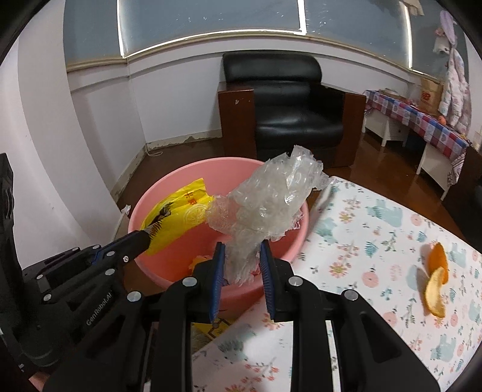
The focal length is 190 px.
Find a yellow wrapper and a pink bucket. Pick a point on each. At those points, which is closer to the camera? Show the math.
Yellow wrapper: at (181, 211), depth ≈ 17.3 cm
Pink bucket: at (223, 175), depth ≈ 31.1 cm
Depths: 17.3 < 31.1
Closer to the camera: yellow wrapper
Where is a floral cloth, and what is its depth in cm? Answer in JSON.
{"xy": [367, 244], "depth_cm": 19.5}
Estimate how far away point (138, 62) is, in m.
1.076
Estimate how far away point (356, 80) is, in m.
1.333
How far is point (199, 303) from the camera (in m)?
0.065
